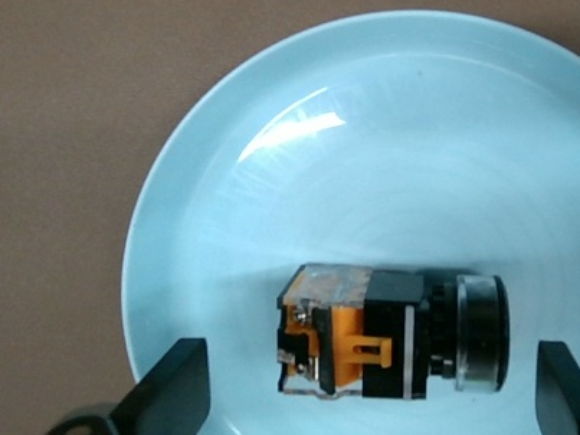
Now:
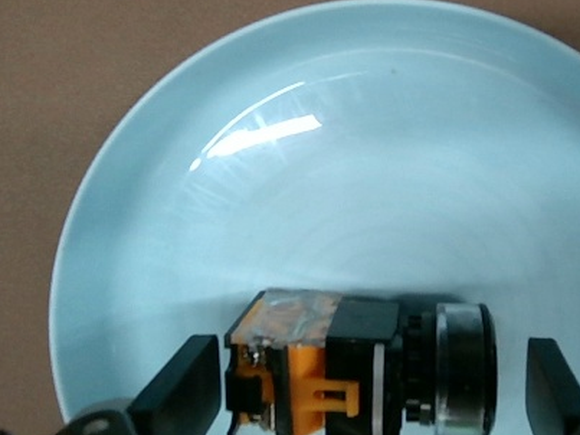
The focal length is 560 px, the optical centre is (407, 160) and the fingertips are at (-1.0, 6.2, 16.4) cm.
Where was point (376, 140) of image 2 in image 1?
[403, 133]
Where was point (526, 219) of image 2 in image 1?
[534, 203]
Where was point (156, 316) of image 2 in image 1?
[210, 286]
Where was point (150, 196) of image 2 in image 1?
[205, 182]
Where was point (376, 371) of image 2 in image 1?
[407, 328]
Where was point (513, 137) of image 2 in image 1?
[523, 131]
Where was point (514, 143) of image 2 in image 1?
[524, 136]
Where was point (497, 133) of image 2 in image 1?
[509, 127]
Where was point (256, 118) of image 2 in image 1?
[299, 113]
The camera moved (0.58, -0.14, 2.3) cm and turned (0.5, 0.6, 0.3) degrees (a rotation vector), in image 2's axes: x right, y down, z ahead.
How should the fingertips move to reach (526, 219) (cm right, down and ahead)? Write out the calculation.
Same point in image 1: (534, 203)
Lens distortion: small
Without the rotation = (534, 203) rotated by (-0.5, -0.6, -0.3) degrees = (528, 207)
Parallax in y = 207 − 219 = -12 px
Pixels from centre = 207 − 160 = 47 px
Depth = (focal length × move down − pixels from centre × move ahead) / parallax = (560 × (-0.14) − 47 × 2.3) / (-12) = (-78.4 − 108.1) / (-12) = -186.5 / (-12) = 15.5 cm
Right of the camera = (x − centre x) × depth / focal length = (526 − 407) × 15.5 / 560 = 3.3 cm
Down from the camera = (y − centre y) × depth / focal length = (219 − 160) × 15.5 / 560 = 1.6 cm
From the fingertips = (right, down, depth) − fingertips = (3.3, 1.6, 15.5) − (-1.0, 6.2, 16.4) = (4.3, -4.6, -0.9) cm
Would closing now pinch that exact spot? no
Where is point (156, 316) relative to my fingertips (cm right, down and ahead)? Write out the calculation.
Same point in image 1: (210, 286)
Lens distortion: small
Without the rotation = (210, 286) rotated by (-0.5, -0.6, -0.3) degrees = (204, 293)
Parallax in x = 204 − 156 = 48 px
Pixels from centre = 204 − 407 = -203 px
Depth = (focal length × move right − pixels from centre × move ahead) / parallax = (560 × 0.58 − (-203) × 2.3) / 48 = (324.8 − (-466.9)) / 48 = 791.7 / 48 = 16.5 cm
Right of the camera = (x − centre x) × depth / focal length = (156 − 407) × 16.5 / 560 = -7.4 cm
Down from the camera = (y − centre y) × depth / focal length = (316 − 160) × 16.5 / 560 = 4.6 cm
From the fingertips = (right, down, depth) − fingertips = (-7.4, 4.6, 16.5) − (-1.0, 6.2, 16.4) = (-6.4, -1.6, 0.1) cm
Would closing now pinch that exact spot? no
